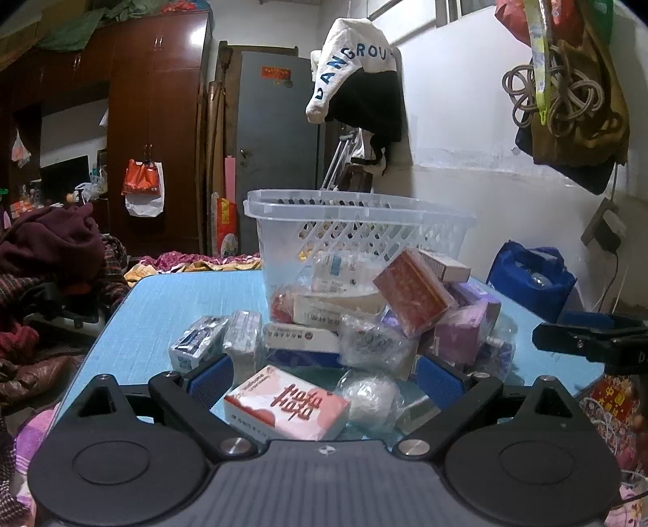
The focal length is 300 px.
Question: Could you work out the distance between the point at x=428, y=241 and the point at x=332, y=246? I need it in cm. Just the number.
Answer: 12.0

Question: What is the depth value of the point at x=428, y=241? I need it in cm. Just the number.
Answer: 34.4

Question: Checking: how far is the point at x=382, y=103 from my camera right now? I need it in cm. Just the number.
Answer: 125.9

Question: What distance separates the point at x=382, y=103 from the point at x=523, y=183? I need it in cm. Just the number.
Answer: 84.0

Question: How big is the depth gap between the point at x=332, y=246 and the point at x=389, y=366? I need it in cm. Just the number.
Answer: 8.1

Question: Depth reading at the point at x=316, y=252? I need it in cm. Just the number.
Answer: 31.5

